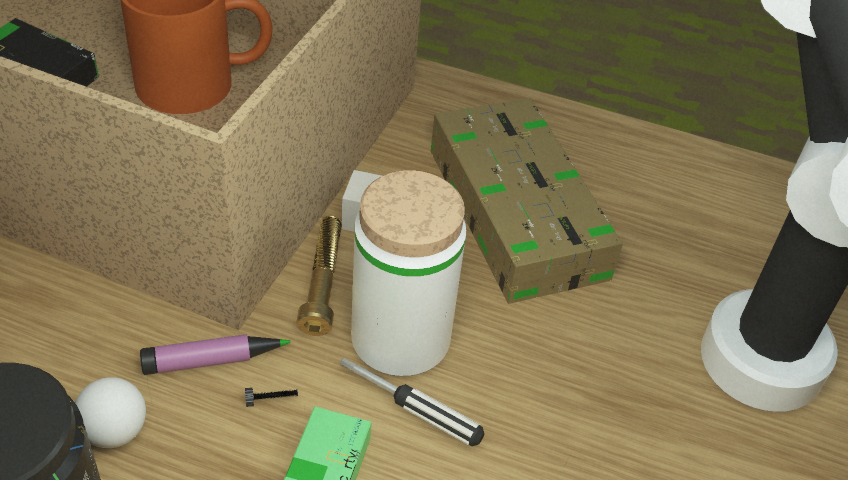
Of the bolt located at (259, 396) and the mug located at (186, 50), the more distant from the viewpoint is the mug.
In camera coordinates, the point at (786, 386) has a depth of 67.5 cm.
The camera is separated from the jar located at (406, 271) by 61.5 cm.
